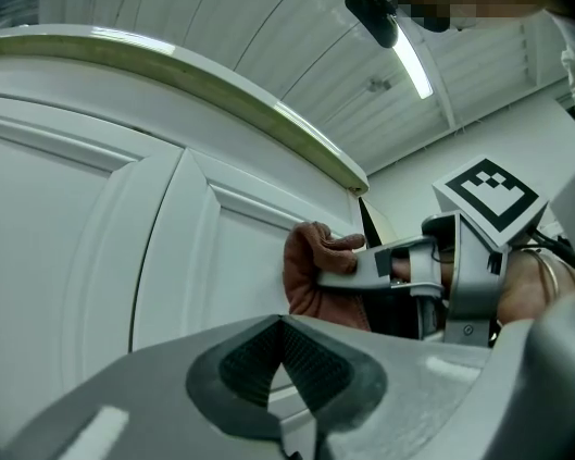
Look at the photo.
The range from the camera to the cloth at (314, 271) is 14.0 centimeters.
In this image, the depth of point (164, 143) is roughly 12.3 centimeters.
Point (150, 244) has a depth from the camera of 9.9 centimeters.
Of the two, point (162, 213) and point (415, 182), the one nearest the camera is point (162, 213).
